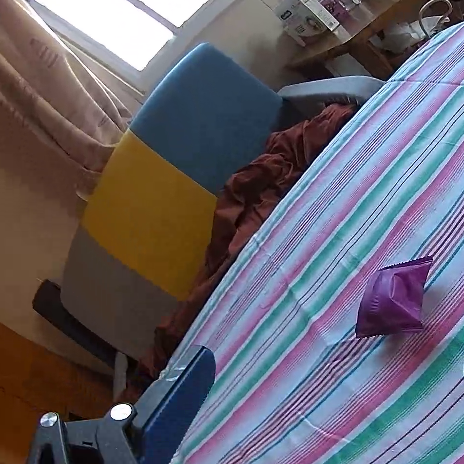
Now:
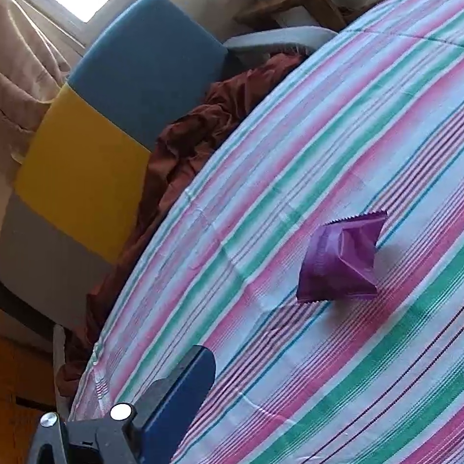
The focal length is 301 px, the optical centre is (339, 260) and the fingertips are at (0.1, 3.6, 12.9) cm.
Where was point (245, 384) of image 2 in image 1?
[307, 408]
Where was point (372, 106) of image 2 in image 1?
[419, 157]
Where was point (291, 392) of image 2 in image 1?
[348, 414]
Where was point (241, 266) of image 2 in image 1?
[307, 306]
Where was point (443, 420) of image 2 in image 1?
out of view
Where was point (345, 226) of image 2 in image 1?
[396, 271]
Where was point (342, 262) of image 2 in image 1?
[394, 303]
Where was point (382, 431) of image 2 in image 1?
[424, 447]
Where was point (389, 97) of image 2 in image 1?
[433, 148]
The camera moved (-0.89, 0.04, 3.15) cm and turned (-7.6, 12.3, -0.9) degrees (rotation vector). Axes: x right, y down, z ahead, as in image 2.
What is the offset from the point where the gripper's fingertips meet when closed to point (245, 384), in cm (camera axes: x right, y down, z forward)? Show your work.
In image 1: (307, 408)
Lens distortion: too large to triangulate
Estimated depth ≈ 20.8 cm
Right of the camera ≈ -7.1 cm
Down from the camera ≈ 9.5 cm
From the fingertips = (right, down, depth) − fingertips = (-7.1, 9.5, 20.8) − (0.1, 3.6, 12.9) = (-7.2, 5.9, 7.9) cm
Would closing now pinch that exact spot? no
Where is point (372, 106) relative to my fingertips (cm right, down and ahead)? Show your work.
In image 1: (419, 157)
Lens distortion: too large to triangulate
Estimated depth ≈ 25.7 cm
Right of the camera ≈ 3.2 cm
Down from the camera ≈ -14.6 cm
From the fingertips = (right, down, depth) − fingertips = (3.2, -14.6, 25.7) − (0.1, 3.6, 12.9) = (3.1, -18.2, 12.8) cm
Would closing now pinch that exact spot? no
